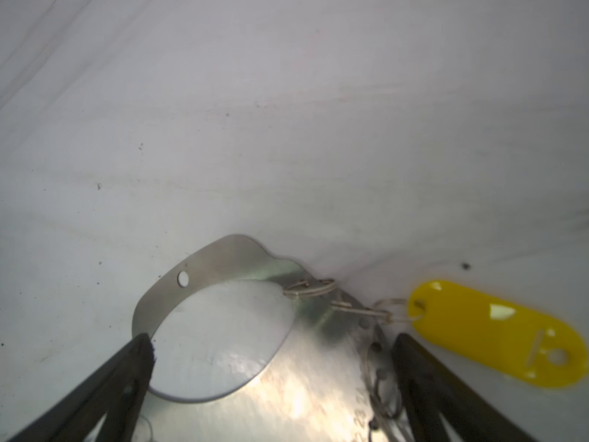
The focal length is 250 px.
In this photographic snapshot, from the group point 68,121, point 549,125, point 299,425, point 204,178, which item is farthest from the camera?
point 68,121

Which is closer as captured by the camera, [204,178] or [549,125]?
[549,125]

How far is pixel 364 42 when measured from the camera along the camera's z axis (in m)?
0.108

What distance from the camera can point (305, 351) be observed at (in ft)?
0.382

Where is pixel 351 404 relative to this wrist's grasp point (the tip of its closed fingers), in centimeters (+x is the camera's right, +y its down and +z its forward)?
(3.3, 2.5, 1.3)

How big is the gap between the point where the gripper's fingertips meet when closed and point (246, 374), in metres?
0.043

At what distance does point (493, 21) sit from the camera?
94 mm

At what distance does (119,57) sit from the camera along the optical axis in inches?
6.45

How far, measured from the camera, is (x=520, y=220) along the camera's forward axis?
92mm

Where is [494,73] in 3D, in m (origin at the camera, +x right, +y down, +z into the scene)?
(0.071, -0.050, 0.094)

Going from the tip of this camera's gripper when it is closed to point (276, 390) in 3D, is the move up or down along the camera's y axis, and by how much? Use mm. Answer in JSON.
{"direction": "down", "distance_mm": 30}

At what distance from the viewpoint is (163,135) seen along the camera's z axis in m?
0.148

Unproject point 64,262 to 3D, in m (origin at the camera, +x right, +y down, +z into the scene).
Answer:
(-0.185, 0.031, 0.182)

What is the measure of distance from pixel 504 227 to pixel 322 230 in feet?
0.209

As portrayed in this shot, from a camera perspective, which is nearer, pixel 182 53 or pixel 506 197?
pixel 506 197

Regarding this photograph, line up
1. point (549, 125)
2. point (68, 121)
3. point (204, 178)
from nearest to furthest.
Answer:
1. point (549, 125)
2. point (204, 178)
3. point (68, 121)

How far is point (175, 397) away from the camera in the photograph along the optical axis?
0.142 meters

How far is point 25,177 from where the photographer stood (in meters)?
0.206

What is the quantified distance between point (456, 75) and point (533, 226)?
5.7cm

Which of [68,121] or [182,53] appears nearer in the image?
[182,53]

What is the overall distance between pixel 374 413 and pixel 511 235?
0.264 ft

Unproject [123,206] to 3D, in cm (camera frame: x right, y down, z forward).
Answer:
(-11.9, -1.0, 16.0)

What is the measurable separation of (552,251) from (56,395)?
0.312 m

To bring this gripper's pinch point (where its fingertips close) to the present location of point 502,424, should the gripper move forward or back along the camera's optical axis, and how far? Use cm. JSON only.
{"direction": "back", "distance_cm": 3.2}

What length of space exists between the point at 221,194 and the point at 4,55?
12.95 inches

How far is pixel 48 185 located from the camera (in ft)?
0.631

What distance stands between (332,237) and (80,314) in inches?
7.78
